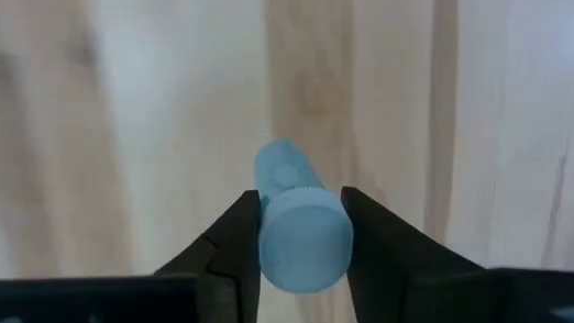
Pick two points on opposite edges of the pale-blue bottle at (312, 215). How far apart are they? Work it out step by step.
True size ≈ 2.1 cm
Edge pixels: (262, 218), (347, 214)
Apparent size = √((347 - 262)² + (218 - 214)²) = 85 px
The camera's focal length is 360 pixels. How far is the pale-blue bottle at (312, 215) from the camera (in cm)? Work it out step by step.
Depth = focal length × true size / apparent size = 360 × 2.1 / 85 = 8.9 cm
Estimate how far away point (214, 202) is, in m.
0.211
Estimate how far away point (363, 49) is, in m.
0.195
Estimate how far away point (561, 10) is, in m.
0.196
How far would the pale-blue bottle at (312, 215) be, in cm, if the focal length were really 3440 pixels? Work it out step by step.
Depth = focal length × true size / apparent size = 3440 × 2.1 / 85 = 85.0 cm
